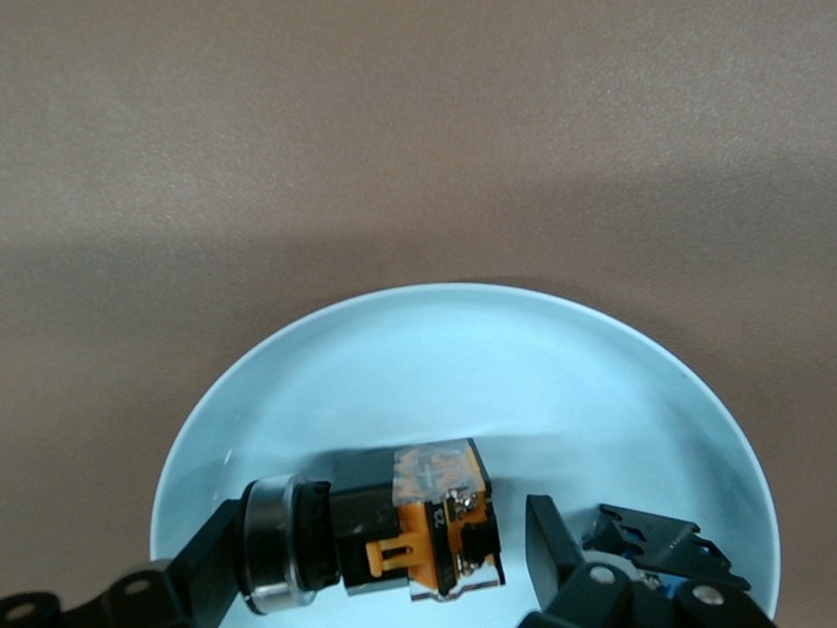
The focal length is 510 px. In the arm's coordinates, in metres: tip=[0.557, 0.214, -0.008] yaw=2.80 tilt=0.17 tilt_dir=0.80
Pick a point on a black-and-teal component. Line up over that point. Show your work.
Black-and-teal component: pixel (447, 521)
Going straight down, the gripper lands at: (390, 511)
Offset right in the picture ≈ 0.019 m
Offset up in the picture ≈ 0.021 m
Picture right, in the arm's axes = (cos(yaw), sin(yaw)) = (cos(2.80), sin(2.80)) = (-0.942, 0.335)
Picture up, in the arm's axes = (-sin(yaw), cos(yaw)) = (-0.335, -0.942)
Move = offset right × picture right + offset up × picture up = 0.019 × (-0.942, 0.335) + 0.021 × (-0.335, -0.942) = (-0.025, -0.013) m
New position = tip + move = (0.557, 0.214) + (-0.025, -0.013) = (0.532, 0.201) m
Distance to move = √((-0.025)² + (-0.013)²) = 0.028 m
Lined up before the move (within 0.02 m)? 0.028 ≥ 0.02, so no
